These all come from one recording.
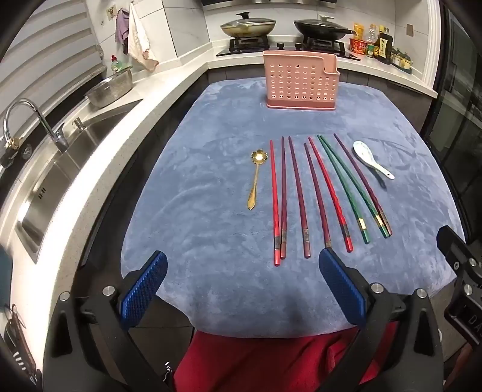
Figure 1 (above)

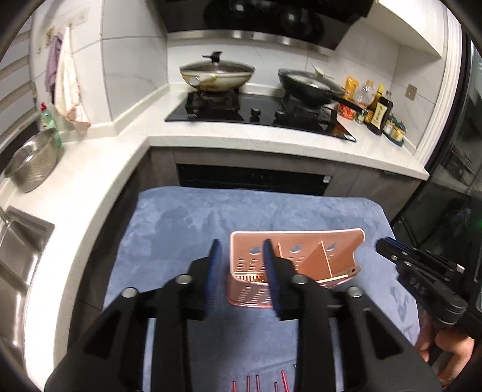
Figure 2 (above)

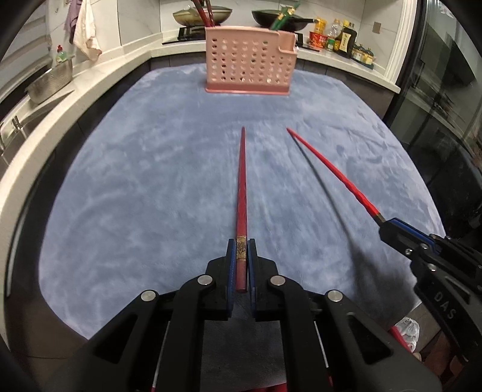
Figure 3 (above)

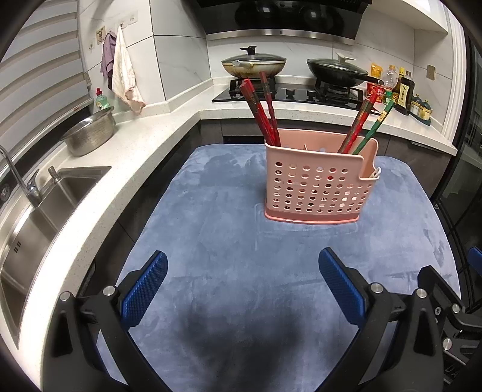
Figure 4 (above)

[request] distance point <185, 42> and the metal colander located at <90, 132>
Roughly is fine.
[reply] Approximately 0.63 metres
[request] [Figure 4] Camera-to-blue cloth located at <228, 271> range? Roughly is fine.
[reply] Approximately 0.26 metres
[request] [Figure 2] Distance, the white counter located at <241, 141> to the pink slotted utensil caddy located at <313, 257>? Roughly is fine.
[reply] Approximately 0.41 metres
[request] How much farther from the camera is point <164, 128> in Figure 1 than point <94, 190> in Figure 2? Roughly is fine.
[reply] 0.16 metres
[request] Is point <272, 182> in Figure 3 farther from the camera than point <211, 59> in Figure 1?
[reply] Nope
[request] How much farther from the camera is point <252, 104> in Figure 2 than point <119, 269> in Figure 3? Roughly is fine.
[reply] 0.62 metres
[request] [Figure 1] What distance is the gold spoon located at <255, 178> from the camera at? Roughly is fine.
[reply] Approximately 0.31 metres
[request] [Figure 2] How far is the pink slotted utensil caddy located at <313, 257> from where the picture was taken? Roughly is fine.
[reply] Approximately 0.25 metres
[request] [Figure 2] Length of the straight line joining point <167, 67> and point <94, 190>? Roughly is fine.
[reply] Approximately 0.88 metres
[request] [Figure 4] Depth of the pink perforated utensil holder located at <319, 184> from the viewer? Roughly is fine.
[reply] Approximately 0.25 metres
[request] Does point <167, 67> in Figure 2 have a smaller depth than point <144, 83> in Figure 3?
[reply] Nope
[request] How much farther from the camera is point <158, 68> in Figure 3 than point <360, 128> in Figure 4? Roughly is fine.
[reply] 0.39 metres
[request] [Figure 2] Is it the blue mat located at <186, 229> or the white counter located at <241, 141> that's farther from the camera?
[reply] The white counter
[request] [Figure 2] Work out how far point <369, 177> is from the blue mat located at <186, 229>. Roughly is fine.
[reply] Approximately 0.73 metres
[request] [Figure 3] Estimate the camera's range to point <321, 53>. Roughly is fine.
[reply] Approximately 0.63 metres
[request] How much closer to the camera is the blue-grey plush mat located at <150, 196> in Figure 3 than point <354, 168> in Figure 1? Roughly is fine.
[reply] 0.10 metres
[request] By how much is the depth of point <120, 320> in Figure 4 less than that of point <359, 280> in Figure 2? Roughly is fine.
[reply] 0.26 metres
